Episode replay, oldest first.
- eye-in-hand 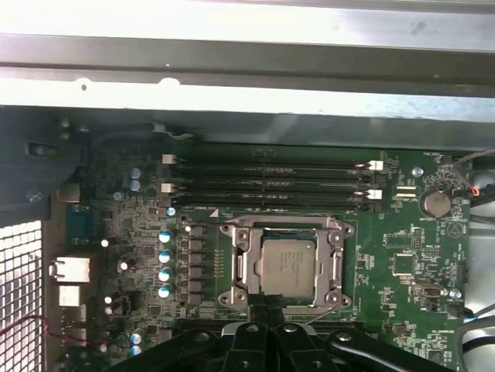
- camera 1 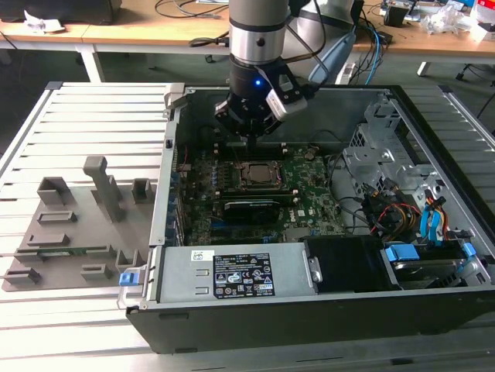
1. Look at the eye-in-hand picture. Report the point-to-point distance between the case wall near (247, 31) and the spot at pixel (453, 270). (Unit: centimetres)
25.8 centimetres
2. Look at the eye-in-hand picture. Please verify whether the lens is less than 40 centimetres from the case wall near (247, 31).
Yes
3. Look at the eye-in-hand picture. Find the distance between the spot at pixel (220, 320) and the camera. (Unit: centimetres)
23.9 centimetres
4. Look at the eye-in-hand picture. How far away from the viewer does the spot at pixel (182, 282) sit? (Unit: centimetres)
23.7 centimetres
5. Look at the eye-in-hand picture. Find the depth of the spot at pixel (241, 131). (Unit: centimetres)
21.0 centimetres
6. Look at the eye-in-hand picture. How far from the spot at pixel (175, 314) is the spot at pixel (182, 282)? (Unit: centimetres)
2.7 centimetres
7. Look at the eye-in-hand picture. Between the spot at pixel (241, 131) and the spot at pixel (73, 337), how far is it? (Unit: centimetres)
19.4 centimetres
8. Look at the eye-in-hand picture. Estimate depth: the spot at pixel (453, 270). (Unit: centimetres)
24.3 centimetres
